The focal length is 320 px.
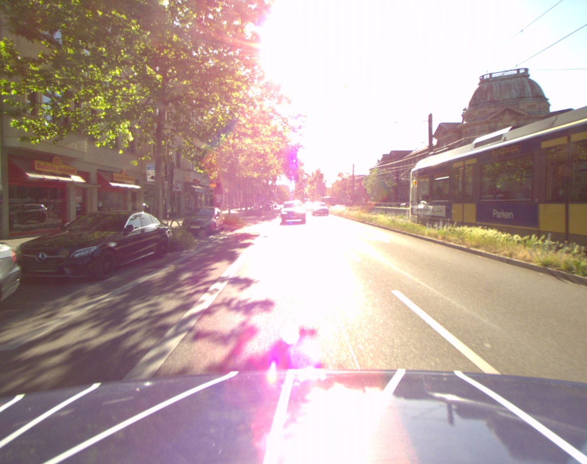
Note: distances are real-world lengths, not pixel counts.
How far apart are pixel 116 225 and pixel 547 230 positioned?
1154cm

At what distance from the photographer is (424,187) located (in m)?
14.4

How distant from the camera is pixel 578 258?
6686 millimetres

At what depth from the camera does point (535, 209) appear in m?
7.90

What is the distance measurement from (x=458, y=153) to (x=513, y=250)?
5.30 metres

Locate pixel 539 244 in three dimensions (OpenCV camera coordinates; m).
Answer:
(5.55, 0.26, 7.40)

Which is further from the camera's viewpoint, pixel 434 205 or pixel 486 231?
pixel 434 205

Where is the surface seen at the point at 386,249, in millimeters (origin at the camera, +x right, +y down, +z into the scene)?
(2926, 512, 10337)

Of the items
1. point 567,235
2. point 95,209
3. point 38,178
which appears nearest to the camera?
point 567,235

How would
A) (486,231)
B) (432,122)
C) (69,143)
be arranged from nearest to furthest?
1. (486,231)
2. (69,143)
3. (432,122)

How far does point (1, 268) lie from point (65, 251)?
1.93m

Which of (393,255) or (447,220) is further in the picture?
(447,220)

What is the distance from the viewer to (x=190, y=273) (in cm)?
825

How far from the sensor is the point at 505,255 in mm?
7781

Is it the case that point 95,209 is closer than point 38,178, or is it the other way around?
point 38,178

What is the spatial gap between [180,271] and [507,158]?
932 centimetres

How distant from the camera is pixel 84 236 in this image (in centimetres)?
768

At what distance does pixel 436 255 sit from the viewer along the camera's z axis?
899cm

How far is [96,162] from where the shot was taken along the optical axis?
18.2 m

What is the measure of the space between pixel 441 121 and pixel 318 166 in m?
31.7

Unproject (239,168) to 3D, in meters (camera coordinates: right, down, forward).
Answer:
(-4.48, -5.41, 26.86)

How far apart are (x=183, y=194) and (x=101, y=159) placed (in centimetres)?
1409

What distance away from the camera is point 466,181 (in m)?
10.9
